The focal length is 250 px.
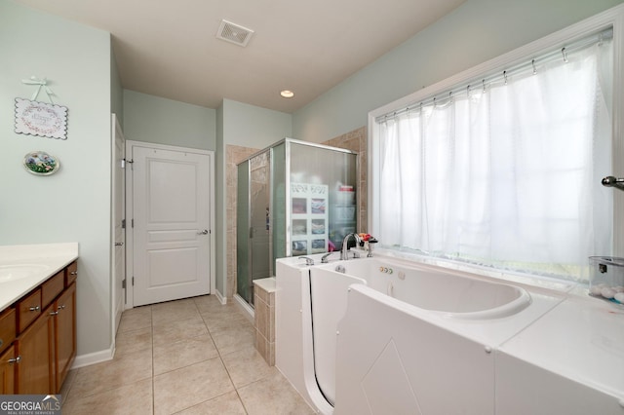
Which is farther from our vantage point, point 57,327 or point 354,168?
point 354,168

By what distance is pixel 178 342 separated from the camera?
2.30 metres

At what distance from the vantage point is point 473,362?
2.52 ft

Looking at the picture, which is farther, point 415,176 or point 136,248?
point 136,248

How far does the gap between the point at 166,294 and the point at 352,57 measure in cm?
358

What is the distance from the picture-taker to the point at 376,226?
240 centimetres

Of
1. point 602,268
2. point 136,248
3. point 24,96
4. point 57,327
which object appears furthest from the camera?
point 136,248

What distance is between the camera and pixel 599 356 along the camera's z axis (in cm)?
70

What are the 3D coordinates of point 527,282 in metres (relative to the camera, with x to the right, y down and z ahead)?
(1.20, 0.42, 1.38)

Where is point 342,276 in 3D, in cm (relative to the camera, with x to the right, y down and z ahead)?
(18, 41, 150)

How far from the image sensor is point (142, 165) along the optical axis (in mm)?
3146

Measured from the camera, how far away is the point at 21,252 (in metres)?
1.74

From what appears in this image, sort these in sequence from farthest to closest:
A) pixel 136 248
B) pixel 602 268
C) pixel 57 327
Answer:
1. pixel 136 248
2. pixel 57 327
3. pixel 602 268

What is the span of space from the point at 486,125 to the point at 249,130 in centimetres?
280

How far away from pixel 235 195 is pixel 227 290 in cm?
127

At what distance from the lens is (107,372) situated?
186 cm

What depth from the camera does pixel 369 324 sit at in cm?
114

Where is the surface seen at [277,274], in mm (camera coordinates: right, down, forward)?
(-272, 525, 1957)

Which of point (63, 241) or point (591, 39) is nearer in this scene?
point (591, 39)

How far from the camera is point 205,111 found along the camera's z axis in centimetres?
359

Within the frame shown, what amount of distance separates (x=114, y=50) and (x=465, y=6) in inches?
114

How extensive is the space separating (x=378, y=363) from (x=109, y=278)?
2165mm

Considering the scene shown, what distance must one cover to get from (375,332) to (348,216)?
5.07 ft
